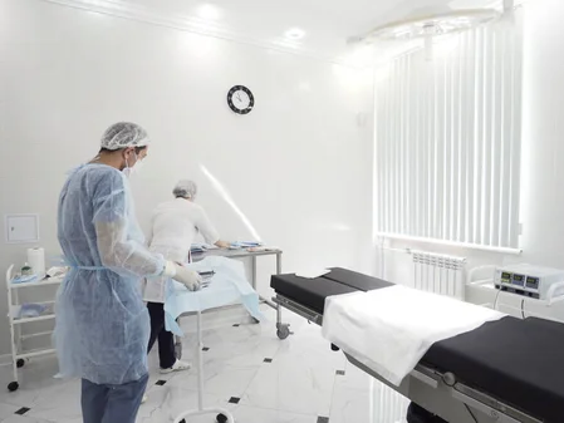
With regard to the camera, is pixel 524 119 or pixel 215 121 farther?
pixel 215 121

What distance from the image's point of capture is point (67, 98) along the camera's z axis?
305cm

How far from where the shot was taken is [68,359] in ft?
5.18

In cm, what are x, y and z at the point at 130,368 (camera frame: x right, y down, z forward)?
(-62, 64, 154)

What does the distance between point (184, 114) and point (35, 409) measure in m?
2.51

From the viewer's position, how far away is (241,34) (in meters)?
3.75

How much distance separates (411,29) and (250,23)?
77.8 inches

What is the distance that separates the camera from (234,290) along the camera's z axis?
2.00 meters

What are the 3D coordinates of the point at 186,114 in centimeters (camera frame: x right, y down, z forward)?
(-89, -90, 355)

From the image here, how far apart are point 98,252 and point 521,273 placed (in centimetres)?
235

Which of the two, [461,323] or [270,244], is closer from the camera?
[461,323]

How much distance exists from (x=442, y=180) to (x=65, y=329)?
343 cm

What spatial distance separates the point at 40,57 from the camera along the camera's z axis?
2952 millimetres

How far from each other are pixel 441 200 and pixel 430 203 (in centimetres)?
15

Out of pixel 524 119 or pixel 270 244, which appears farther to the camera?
pixel 270 244

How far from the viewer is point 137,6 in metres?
3.22

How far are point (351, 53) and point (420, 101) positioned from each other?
3.16ft

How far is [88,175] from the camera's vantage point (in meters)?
1.50

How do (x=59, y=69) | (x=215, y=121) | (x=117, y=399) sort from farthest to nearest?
(x=215, y=121) > (x=59, y=69) > (x=117, y=399)

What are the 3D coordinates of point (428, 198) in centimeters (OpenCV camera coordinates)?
(151, -13, 397)

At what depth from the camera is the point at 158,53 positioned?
3.40m

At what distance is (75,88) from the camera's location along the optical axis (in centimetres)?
308

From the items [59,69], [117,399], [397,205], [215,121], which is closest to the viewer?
[117,399]
